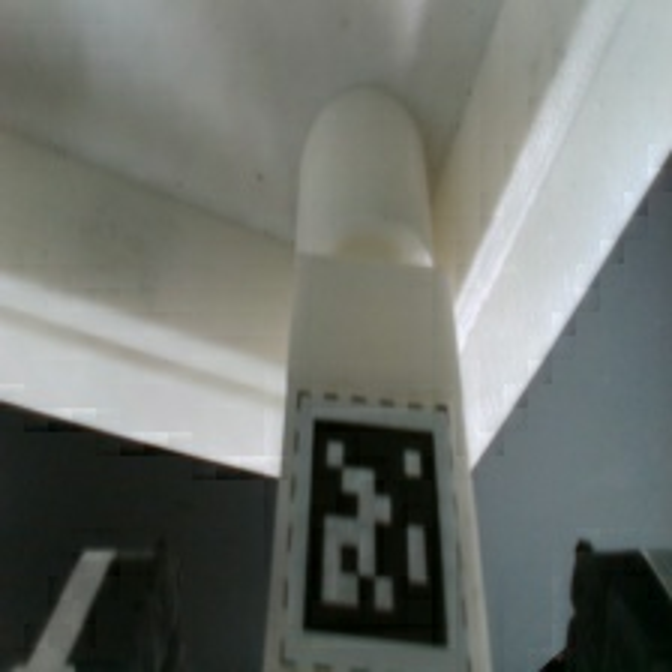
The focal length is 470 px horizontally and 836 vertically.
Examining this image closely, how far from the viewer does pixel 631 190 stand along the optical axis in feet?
0.310

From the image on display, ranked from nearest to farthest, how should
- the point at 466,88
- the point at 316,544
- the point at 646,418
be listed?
the point at 316,544, the point at 466,88, the point at 646,418

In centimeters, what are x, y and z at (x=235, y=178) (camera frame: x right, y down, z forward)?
(-2.8, -2.3, 12.6)

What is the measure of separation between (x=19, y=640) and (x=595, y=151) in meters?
0.330

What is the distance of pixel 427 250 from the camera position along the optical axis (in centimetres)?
10.3

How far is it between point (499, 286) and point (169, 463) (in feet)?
0.462

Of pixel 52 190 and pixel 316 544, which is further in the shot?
pixel 52 190

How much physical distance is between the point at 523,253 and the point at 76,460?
0.176 metres

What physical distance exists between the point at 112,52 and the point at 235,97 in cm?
2.8

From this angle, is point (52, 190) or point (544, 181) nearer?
point (544, 181)

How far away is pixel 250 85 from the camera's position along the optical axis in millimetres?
114

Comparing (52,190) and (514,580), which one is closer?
(52,190)

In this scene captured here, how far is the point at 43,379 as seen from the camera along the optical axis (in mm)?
121

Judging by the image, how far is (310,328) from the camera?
0.286ft

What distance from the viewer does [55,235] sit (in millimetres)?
113

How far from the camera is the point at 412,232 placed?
0.101m

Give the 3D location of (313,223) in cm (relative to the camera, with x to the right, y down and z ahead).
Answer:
(-0.6, -1.4, 10.6)

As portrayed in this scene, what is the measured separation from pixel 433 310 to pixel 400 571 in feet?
0.101

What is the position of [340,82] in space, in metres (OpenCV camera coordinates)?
(0.000, -0.033, 0.113)

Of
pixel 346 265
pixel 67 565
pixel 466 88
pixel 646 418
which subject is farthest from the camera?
pixel 67 565

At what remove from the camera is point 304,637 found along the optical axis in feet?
0.221

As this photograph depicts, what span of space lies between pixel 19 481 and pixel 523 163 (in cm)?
20.9

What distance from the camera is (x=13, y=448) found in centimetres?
18.8
